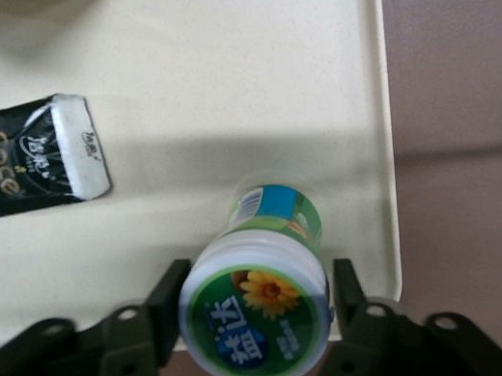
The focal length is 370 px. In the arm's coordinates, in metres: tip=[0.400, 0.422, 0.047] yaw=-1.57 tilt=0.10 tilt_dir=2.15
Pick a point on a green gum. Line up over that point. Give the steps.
Green gum: pixel (254, 318)
Where the gripper would land: (264, 272)
Offset right in the picture ≈ 0.001 m
Offset up in the picture ≈ 0.000 m
Picture right, in the arm's axes = (cos(yaw), sin(yaw)) = (cos(-1.57), sin(-1.57)) = (0.001, -1.000)
Picture up, in the arm's axes = (-sin(yaw), cos(yaw)) = (1.000, 0.001)
Move = offset right · picture right + offset up · picture up = 0.001 · (0.001, -1.000) + 0.000 · (1.000, 0.001) = (0.000, -0.001) m
Goal = tip + move = (0.400, 0.422) + (0.000, -0.001) = (0.400, 0.421) m
Length of the move = √(0.000² + (-0.001)²) = 0.001 m
Lined up already (within 0.02 m)? 0.001 < 0.02, so yes
